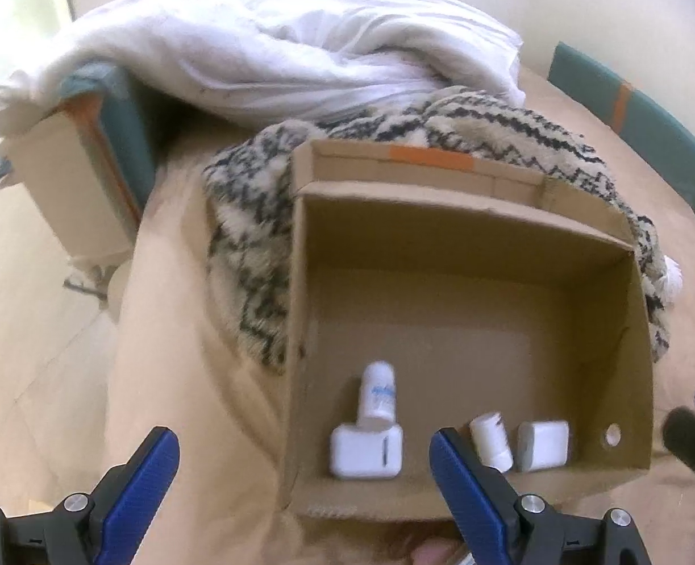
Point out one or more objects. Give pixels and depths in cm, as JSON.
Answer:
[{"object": "open cardboard box", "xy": [450, 231], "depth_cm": 24.5}, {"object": "white earbud case", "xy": [366, 453], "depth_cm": 23.6}, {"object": "white plug charger", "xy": [541, 445], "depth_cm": 23.9}, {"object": "red-label bottle", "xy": [493, 442], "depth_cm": 24.0}, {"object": "blue-label white bottle", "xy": [377, 399], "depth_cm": 23.7}]

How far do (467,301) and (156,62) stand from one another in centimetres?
46.3

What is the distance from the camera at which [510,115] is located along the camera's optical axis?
1.422 feet

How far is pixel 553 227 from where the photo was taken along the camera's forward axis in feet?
0.74

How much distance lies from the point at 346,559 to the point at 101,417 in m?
0.78

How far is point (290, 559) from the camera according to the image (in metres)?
0.19

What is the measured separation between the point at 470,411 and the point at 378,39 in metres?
0.65

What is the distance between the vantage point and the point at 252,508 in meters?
0.21

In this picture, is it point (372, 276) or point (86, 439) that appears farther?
point (86, 439)

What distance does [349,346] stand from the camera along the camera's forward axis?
0.936ft

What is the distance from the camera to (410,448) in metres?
0.26

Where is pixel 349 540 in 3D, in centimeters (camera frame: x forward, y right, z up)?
(20.5, 0.7, -18.6)

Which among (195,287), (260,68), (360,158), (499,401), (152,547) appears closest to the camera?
(152,547)

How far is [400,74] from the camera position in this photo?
0.57 m

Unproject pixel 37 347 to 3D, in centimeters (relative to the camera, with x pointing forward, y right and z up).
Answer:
(74.8, -94.5, -16.1)

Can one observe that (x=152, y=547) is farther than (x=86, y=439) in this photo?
No

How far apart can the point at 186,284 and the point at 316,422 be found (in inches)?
7.95

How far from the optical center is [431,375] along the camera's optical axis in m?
0.28
